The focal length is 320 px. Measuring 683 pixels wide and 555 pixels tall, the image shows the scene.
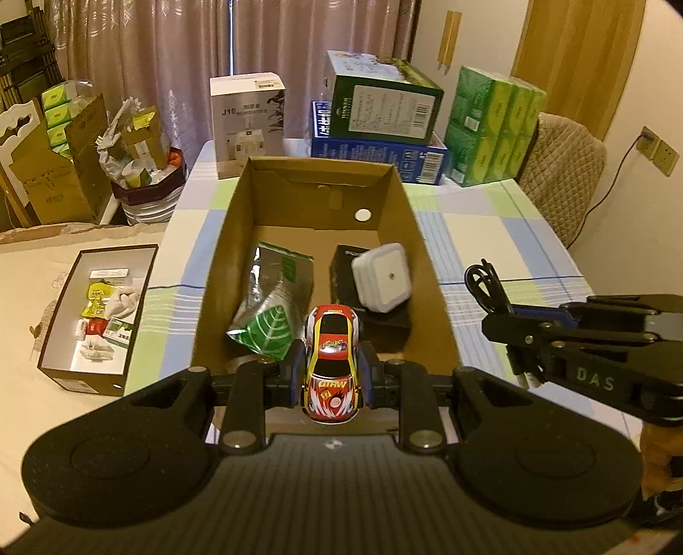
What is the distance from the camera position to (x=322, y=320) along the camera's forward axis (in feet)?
0.53

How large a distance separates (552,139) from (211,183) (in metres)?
0.92

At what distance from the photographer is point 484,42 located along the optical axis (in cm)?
69.1

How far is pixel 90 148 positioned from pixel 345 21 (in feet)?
3.93

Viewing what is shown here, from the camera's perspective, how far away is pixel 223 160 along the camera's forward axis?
0.56 m

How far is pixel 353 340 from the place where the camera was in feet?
0.51

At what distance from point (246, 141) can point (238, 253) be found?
272 mm

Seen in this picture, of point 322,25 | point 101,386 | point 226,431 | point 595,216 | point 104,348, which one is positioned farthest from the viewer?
point 322,25

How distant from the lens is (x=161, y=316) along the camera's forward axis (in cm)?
37.9

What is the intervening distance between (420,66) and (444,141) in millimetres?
787

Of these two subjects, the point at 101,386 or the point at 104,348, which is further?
the point at 104,348

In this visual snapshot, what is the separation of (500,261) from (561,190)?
60.9 cm

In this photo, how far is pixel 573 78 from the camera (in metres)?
0.60

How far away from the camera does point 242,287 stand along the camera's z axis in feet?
1.38

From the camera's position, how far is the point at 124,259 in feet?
2.24

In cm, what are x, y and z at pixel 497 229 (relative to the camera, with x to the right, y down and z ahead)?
(33.2, -8.3, 58.2)

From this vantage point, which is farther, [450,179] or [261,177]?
[450,179]

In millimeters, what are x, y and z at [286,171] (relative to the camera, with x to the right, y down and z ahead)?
(-67, -140, 437)

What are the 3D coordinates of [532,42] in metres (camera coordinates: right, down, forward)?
(0.517, -0.591, 0.543)

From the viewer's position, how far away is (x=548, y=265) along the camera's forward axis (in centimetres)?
53.0

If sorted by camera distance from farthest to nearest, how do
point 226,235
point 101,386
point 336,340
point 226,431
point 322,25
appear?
1. point 322,25
2. point 101,386
3. point 226,235
4. point 336,340
5. point 226,431

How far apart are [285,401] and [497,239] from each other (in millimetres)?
576

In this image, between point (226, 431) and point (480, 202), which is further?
point (480, 202)
